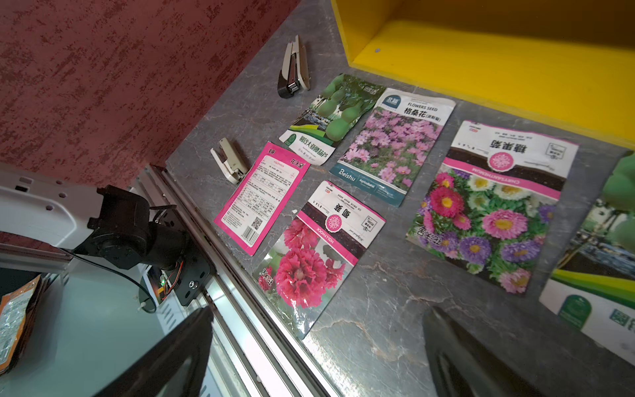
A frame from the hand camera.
1. Need the hollyhock bag at <312, 258>'s length. I need it in m.
0.176 metres
